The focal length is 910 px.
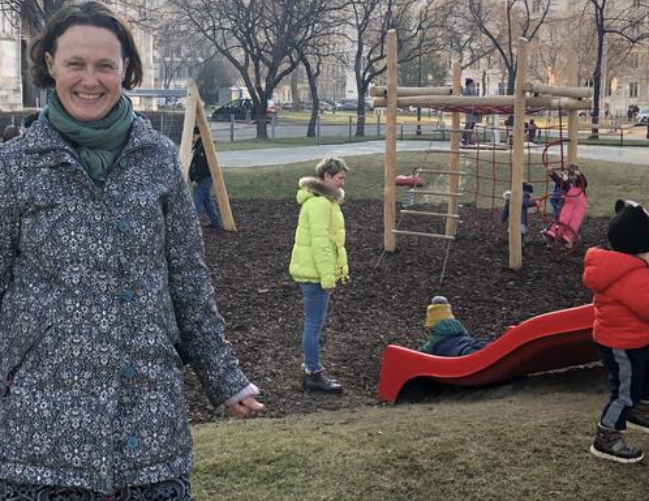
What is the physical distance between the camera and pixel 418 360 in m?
6.60

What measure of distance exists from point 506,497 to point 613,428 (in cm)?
73

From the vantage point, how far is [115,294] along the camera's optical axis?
7.89 feet

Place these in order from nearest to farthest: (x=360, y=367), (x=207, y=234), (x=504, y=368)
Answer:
1. (x=504, y=368)
2. (x=360, y=367)
3. (x=207, y=234)

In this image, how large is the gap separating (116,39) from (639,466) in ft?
10.4

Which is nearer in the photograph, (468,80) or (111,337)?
(111,337)

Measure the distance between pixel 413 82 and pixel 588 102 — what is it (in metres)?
60.5

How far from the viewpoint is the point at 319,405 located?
6.72m

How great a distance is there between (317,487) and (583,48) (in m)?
60.7

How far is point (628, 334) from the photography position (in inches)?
173

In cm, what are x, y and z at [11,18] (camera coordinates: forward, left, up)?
(4494, 1535, 1134)

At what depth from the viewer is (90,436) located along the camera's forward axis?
235 cm

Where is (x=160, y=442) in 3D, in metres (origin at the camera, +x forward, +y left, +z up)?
(2.42, 0.43, -0.50)

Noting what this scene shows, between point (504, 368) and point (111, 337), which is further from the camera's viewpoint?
point (504, 368)

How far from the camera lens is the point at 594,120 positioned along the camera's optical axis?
129 feet

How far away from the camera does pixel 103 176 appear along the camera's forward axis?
2.48 meters

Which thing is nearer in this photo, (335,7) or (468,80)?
(468,80)

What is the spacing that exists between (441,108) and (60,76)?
32.3 feet

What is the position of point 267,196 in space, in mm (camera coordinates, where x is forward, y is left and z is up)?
(17343, 1077, 1030)

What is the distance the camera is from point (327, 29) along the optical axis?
143 feet

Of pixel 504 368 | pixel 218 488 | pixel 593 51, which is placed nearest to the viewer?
pixel 218 488

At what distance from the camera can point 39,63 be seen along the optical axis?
261 cm

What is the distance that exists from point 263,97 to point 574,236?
87.3 feet
